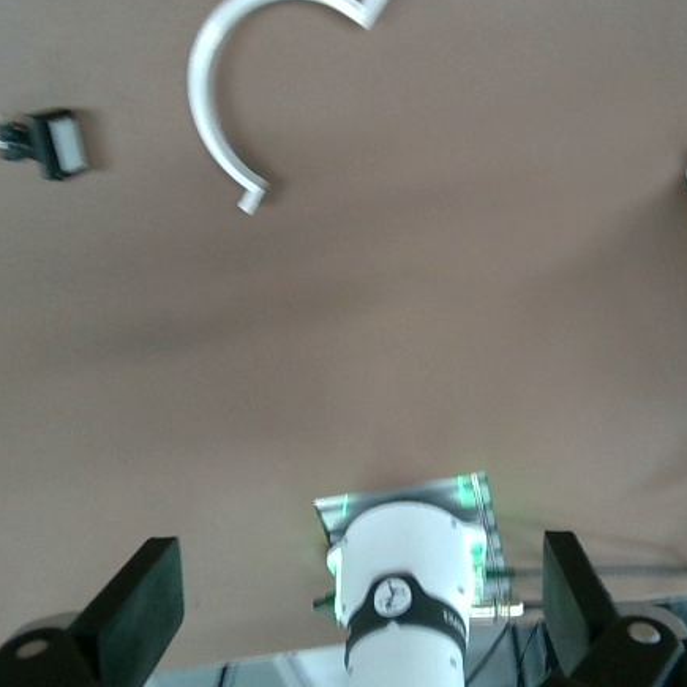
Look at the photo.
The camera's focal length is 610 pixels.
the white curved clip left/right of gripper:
left
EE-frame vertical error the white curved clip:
up by 0.251 m
